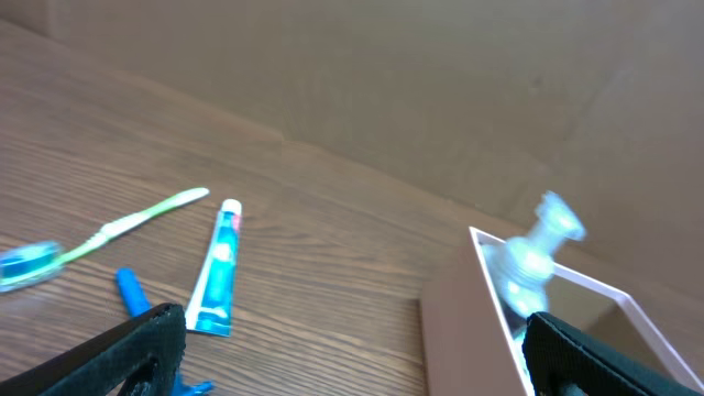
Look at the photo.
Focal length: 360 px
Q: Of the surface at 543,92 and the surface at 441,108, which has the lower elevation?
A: the surface at 441,108
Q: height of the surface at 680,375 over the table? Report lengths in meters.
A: 0.094 m
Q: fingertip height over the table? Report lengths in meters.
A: 0.166 m
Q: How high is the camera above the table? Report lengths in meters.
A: 0.238 m
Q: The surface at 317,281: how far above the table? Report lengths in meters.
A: 0.000 m
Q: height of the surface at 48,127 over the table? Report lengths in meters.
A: 0.000 m
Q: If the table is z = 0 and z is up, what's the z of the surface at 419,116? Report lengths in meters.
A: 0.112 m
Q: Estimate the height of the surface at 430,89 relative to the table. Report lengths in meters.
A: 0.158 m
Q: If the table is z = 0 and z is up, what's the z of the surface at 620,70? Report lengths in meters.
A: 0.298 m
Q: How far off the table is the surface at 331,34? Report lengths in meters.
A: 0.170 m
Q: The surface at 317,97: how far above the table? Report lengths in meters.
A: 0.076 m
